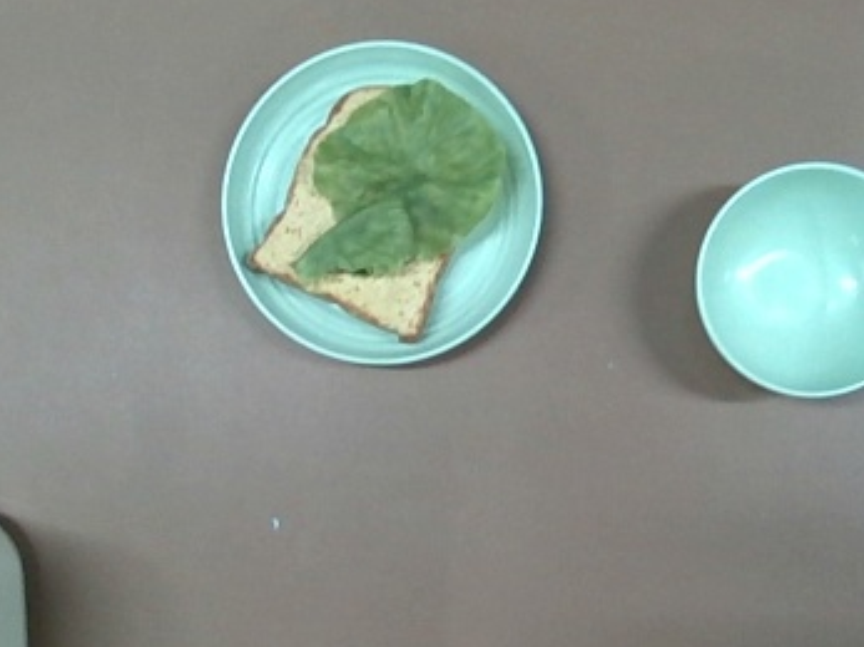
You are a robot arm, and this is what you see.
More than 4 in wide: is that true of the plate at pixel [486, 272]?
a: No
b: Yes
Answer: b
